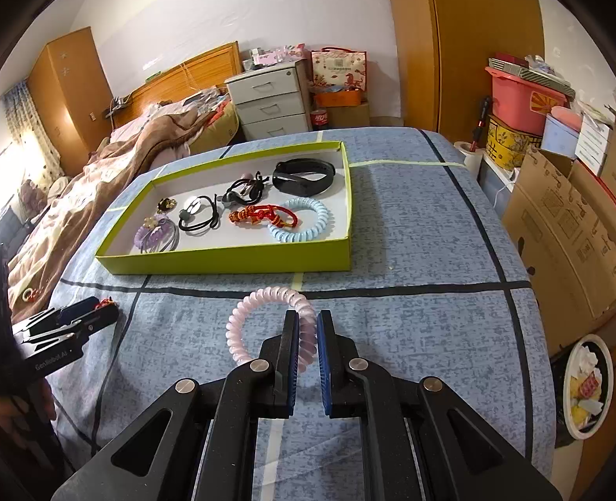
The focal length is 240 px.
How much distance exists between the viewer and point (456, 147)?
777 millimetres

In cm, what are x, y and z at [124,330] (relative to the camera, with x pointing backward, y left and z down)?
(-16.2, 16.6, 7.1)

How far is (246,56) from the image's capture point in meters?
1.226

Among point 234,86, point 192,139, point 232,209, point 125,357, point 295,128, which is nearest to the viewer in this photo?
point 125,357

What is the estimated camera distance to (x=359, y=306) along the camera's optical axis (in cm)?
14.8

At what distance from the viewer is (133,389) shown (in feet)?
0.407

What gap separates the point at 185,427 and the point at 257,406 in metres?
0.023

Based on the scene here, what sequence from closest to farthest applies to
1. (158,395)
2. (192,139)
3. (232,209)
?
(158,395), (232,209), (192,139)

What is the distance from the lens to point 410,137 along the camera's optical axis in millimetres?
292

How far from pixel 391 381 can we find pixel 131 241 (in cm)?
31.8

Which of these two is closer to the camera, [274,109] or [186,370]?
[186,370]

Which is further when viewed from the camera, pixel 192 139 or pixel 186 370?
pixel 192 139

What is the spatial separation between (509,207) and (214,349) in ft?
2.339

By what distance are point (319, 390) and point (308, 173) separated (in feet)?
0.715

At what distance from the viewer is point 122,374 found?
0.433ft

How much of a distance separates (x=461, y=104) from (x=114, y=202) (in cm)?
114.4

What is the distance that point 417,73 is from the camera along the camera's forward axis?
32.56 inches

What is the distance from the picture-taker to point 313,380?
12.3 centimetres

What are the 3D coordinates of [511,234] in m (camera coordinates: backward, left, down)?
(-0.473, -0.547, -0.048)

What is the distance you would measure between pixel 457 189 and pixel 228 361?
9.95 inches

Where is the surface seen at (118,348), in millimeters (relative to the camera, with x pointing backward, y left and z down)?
(-149, 167, 85)

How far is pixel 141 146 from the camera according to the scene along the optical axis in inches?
26.43

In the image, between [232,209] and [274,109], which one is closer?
[232,209]
